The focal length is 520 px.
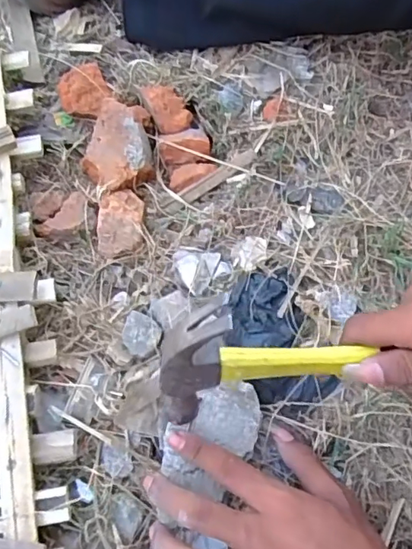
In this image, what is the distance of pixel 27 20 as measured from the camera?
1.682 ft

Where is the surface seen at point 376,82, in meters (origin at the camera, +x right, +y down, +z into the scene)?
(0.153, -0.172, 0.459)

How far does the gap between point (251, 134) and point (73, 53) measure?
196 mm

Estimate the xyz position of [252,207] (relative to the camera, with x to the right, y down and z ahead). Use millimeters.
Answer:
(38, -54, 424)

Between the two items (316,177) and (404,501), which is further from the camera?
(316,177)

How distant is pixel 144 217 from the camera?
1.406 feet

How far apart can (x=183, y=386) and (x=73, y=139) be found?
10.31 inches

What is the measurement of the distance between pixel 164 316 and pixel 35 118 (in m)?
0.22

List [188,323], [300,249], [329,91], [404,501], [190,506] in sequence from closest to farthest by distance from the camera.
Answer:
[188,323] → [190,506] → [404,501] → [300,249] → [329,91]

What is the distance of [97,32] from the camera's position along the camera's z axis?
1.644ft

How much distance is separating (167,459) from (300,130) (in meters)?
0.28

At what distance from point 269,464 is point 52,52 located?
420 millimetres

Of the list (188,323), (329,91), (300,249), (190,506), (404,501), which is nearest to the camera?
(188,323)

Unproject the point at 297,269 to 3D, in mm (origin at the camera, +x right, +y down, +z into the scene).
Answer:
(72, -4, 409)

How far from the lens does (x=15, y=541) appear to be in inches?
12.23

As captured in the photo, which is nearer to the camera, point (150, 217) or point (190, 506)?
point (190, 506)

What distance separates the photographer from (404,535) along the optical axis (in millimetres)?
354

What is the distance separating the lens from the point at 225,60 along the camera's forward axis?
47.6cm

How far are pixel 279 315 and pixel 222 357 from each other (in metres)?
0.11

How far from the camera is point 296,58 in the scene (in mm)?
468

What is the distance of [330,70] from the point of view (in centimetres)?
46.2

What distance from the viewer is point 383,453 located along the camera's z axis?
37.0 cm

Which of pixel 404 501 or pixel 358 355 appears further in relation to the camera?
pixel 404 501
